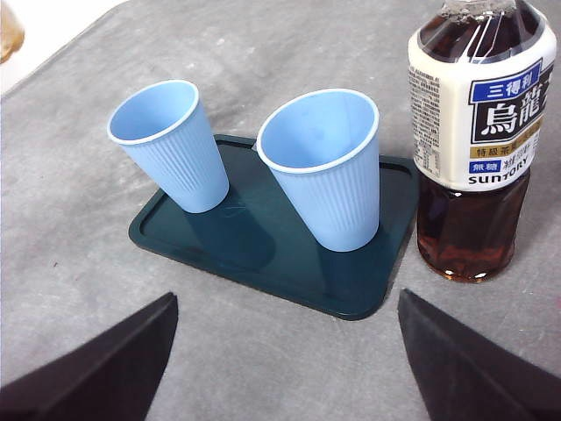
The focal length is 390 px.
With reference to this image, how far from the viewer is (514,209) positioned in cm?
22.9

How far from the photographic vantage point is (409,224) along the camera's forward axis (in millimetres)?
321

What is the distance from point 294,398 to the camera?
0.263 meters

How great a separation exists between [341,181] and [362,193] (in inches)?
1.01

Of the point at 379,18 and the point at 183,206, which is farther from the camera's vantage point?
the point at 379,18

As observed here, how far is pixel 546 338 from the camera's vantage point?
9.67 inches

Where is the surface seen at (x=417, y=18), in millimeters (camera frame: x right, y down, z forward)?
(168, -246, 514)

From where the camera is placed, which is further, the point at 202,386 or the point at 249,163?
the point at 249,163

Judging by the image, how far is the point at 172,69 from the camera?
60.9 centimetres

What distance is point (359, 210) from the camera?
280 mm

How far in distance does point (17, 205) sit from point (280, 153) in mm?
388

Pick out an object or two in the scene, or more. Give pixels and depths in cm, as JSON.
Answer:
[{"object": "tray", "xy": [264, 254], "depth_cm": 33.9}, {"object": "dark tea bottle", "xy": [478, 132], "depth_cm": 18.2}]

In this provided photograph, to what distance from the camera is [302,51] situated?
54.1 centimetres

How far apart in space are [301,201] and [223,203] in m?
0.144

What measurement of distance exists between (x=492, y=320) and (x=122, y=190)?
1.275 feet

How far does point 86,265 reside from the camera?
39.4cm

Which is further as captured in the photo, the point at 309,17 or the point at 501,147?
the point at 309,17

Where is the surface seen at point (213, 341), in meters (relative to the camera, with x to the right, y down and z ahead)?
(-0.057, 0.102, 0.305)
